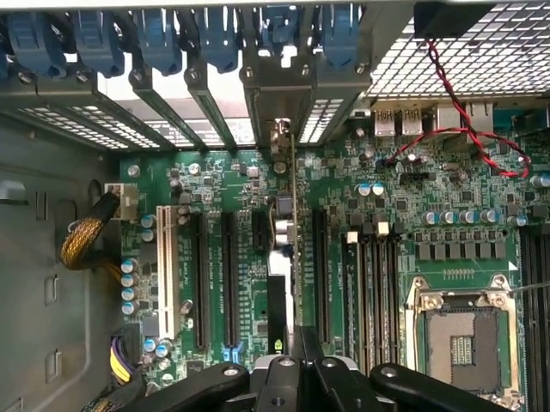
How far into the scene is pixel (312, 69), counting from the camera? 0.123 m or so.
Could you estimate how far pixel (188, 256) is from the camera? That's 0.231 m.
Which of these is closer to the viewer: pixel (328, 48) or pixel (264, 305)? Pixel (328, 48) sits closer.
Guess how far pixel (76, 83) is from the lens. Somewhere near 0.123 m.
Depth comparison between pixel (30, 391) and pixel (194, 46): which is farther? It's pixel (30, 391).
